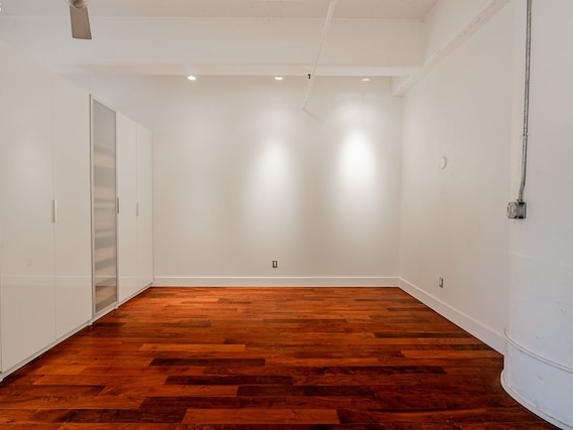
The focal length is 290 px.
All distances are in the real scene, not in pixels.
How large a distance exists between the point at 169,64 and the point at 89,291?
8.92 ft

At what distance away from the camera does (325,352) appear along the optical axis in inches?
98.7

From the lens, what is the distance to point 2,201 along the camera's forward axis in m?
1.96

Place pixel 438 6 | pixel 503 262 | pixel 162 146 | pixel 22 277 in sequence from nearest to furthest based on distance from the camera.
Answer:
pixel 22 277 < pixel 503 262 < pixel 438 6 < pixel 162 146

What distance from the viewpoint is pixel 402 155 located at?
4.61 meters

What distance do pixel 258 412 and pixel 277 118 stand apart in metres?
3.89

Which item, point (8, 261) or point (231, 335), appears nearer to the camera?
point (8, 261)

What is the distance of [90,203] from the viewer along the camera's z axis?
2951mm

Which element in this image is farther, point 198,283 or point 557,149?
point 198,283

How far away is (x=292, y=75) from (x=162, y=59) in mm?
1583

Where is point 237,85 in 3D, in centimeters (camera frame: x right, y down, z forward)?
(-77, -202, 451)

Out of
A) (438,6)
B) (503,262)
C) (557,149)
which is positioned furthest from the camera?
(438,6)

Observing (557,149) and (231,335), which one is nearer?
(557,149)

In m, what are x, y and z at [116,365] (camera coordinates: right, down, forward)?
(-1.35, 1.19, 2.26)

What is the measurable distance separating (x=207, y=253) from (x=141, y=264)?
954 mm

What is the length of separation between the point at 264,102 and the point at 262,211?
1.71 m

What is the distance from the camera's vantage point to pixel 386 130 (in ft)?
15.1

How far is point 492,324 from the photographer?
2665 millimetres

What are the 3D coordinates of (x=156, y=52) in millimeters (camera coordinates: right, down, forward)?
(-1551, -1931, 3424)

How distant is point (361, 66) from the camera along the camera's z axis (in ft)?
11.7

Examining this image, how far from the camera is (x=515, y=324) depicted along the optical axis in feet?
6.50

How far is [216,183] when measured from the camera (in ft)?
14.9

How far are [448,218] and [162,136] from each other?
4104 mm
